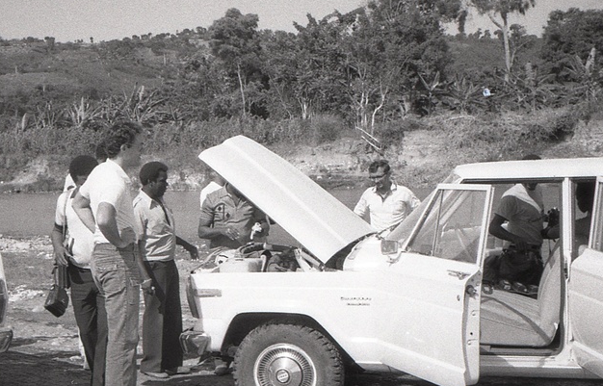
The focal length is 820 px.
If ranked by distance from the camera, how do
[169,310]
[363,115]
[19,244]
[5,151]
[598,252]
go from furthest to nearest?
[5,151] → [363,115] → [19,244] → [169,310] → [598,252]

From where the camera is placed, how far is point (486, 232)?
542 centimetres

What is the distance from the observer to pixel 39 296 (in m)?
11.9

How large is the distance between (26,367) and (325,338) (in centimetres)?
342

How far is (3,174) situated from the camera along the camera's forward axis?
1870 inches

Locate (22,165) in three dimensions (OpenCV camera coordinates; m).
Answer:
(-16.61, -1.67, 47.94)

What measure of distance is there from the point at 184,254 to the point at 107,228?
1064 cm

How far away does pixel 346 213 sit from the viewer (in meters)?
6.78

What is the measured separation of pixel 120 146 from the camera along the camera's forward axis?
5.65 m

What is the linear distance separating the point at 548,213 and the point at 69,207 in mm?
4068

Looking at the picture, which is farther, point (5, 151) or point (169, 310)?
point (5, 151)

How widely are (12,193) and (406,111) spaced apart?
72.7ft

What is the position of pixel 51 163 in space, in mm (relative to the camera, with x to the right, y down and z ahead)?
(-14623, -1754, 47228)

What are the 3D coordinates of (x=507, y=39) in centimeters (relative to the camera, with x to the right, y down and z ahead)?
(1193, -893, 4927)

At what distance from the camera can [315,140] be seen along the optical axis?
40340 millimetres

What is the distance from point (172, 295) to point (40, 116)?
4998cm

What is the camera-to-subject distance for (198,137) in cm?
4517

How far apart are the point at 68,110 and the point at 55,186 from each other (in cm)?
1113

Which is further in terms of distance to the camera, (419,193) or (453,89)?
(453,89)

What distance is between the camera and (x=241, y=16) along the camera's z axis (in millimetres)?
50088

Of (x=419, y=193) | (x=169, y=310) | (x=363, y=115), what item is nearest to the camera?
(x=169, y=310)

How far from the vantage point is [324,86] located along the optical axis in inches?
1756

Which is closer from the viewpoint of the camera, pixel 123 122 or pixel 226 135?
pixel 123 122
